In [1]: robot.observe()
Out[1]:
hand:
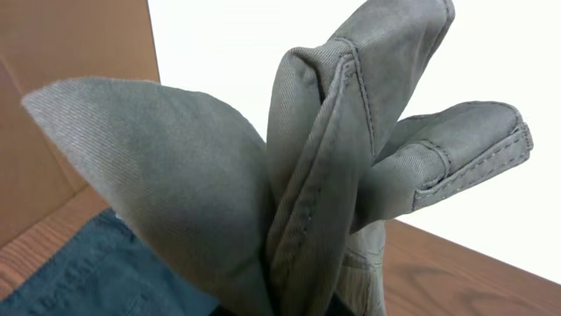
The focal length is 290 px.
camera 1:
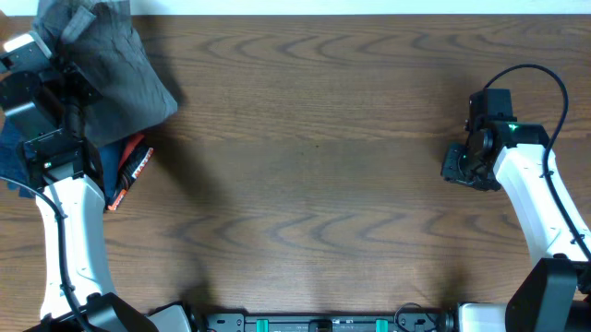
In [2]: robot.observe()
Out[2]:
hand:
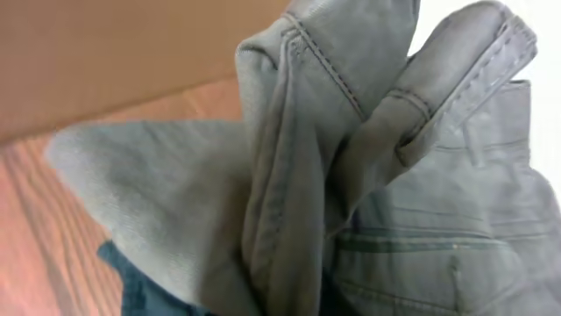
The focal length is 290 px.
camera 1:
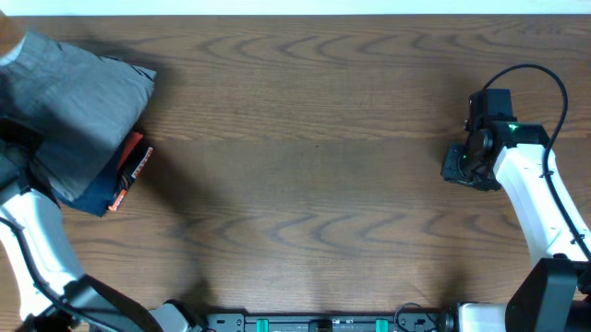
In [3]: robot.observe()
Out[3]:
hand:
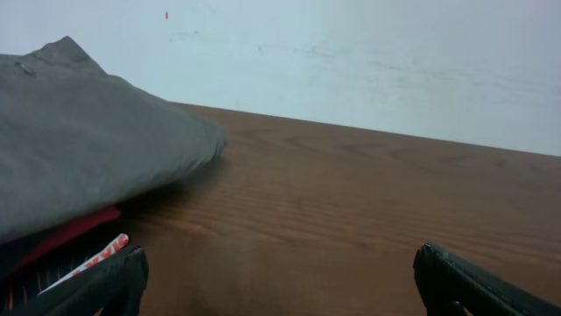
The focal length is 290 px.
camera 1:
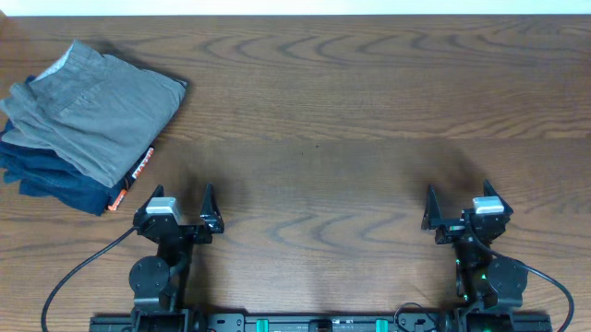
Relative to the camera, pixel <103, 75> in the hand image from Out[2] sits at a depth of 344 mm.
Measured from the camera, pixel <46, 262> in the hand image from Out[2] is 269 mm away.
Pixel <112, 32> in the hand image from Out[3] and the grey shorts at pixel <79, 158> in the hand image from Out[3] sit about 419 mm from each other.
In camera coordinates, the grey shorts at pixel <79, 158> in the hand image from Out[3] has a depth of 205 mm.
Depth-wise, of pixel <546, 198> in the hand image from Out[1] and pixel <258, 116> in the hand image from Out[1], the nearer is pixel <546, 198> in the hand image from Out[1].
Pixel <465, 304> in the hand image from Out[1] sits 408 mm from the camera.
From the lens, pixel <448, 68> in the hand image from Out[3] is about 559 mm away.
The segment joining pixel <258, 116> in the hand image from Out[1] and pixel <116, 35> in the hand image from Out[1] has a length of 256 mm.
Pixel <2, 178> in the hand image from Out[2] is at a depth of 293 mm.
